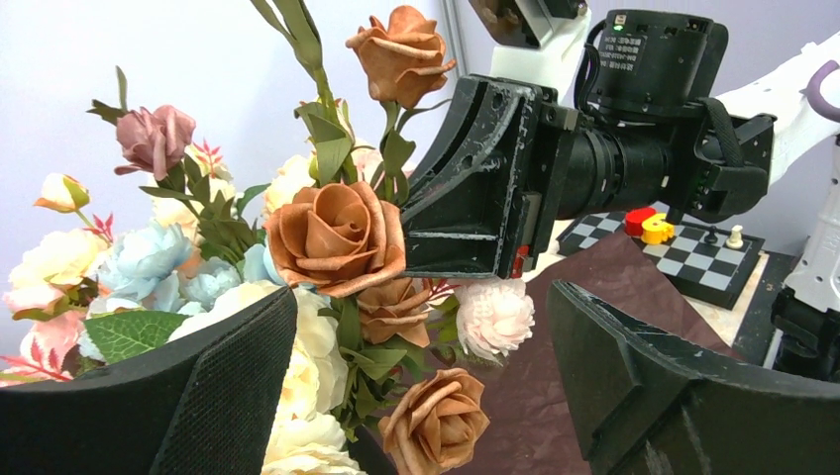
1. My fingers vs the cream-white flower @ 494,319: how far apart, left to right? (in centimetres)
Right by 3.7 centimetres.
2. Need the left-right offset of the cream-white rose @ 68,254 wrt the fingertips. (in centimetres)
Left by 26.8 centimetres.
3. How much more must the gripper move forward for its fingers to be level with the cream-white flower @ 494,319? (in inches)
About 1.4 inches.
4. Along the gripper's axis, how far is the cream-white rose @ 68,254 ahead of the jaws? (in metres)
About 0.112 metres.
